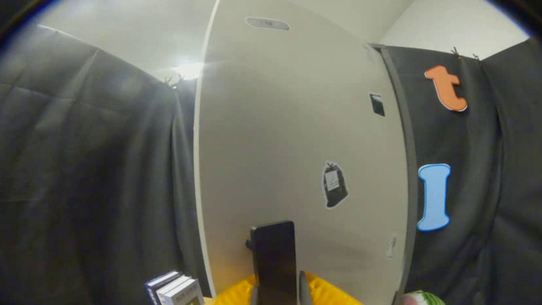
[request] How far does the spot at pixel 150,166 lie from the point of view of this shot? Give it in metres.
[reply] That's 0.843 m.
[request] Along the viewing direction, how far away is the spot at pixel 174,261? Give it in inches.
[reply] Depth: 31.3 in.
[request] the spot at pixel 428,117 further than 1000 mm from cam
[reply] Nope
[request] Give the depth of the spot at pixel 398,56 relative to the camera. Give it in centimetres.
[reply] 74.7 cm or so.
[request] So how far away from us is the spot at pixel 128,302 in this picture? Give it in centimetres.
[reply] Approximately 50.6 cm.
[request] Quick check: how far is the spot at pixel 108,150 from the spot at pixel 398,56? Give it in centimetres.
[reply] That's roughly 127.4 cm.
